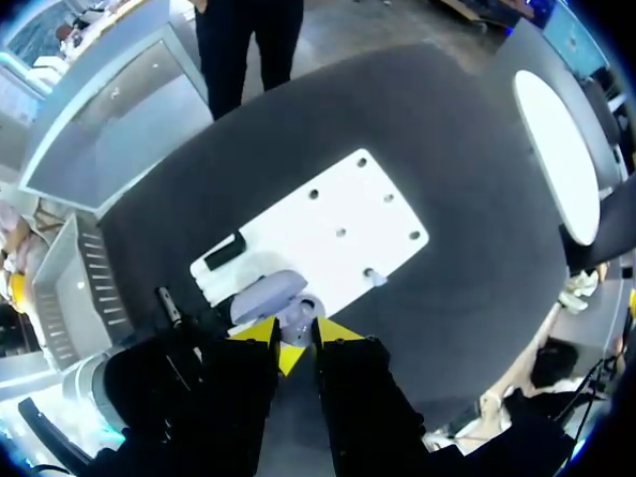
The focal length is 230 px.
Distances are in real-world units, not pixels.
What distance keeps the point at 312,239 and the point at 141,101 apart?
73.10 inches

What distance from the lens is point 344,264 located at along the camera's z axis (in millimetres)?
278

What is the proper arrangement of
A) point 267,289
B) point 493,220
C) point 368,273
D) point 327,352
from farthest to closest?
point 493,220
point 368,273
point 267,289
point 327,352

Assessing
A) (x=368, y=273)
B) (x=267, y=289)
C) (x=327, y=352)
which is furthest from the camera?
(x=368, y=273)

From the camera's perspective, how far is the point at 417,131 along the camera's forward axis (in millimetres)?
305

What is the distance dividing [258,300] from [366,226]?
0.657 feet

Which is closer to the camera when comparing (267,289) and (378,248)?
(267,289)

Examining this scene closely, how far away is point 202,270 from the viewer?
275 millimetres

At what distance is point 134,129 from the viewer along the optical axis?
1.043 m

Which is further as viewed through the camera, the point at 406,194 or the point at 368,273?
the point at 406,194

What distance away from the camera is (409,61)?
0.320 metres

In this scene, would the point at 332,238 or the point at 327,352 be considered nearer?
the point at 327,352

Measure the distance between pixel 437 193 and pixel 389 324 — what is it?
195 millimetres

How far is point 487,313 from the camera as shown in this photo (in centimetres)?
27.2

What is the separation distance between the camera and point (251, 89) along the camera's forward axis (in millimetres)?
997

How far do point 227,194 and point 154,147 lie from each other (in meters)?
1.216

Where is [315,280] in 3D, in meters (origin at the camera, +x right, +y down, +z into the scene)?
(-0.003, 0.051, 0.276)

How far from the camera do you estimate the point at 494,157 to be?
11.77 inches

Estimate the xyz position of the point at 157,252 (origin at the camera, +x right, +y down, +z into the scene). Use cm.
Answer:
(-24.2, 2.1, 28.2)

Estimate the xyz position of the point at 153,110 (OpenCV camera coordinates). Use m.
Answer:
(-1.108, -0.878, 1.058)

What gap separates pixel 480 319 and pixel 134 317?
0.559m

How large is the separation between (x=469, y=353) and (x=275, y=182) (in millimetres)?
395

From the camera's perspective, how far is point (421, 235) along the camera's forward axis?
0.282 meters
